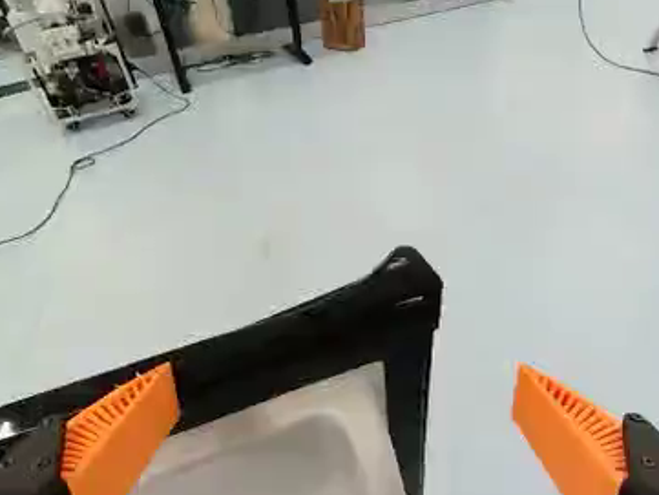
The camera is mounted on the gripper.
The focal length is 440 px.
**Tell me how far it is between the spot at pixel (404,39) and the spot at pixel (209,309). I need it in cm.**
The spot at pixel (404,39) and the spot at pixel (209,309) sit about 294.1 centimeters from each other.

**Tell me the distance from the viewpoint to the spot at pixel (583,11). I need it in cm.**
The camera is separated from the spot at pixel (583,11) by 357.5 centimeters.

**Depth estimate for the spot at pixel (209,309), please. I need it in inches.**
Looking through the camera, the spot at pixel (209,309) is about 53.9 inches away.

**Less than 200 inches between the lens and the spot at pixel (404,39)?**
yes

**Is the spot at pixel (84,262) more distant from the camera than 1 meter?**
yes

